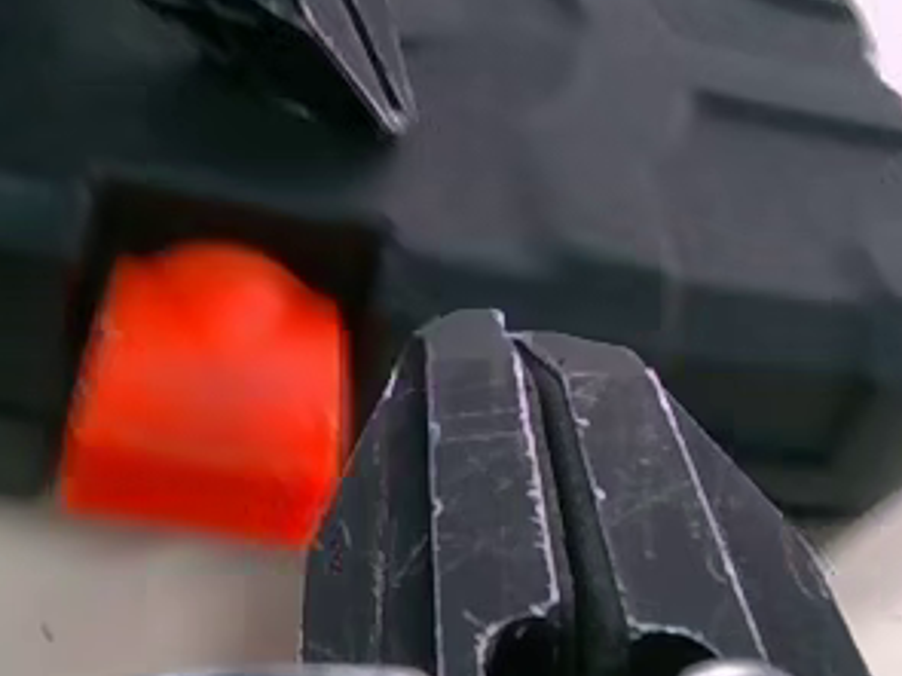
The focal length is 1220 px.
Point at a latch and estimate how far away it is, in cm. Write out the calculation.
Position in the image: (200, 393)
Edge pixels: (194, 530), (236, 246)
Apparent span = sqrt((236 - 194)^2 + (530 - 246)^2) = 287 px
Physical span: about 3.5 cm
Depth = focal length * physical span / apparent span = 1220 * 3.5 / 287 = 14.9 cm
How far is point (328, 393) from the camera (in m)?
0.14
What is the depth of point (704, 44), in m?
0.21
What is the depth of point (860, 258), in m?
0.17
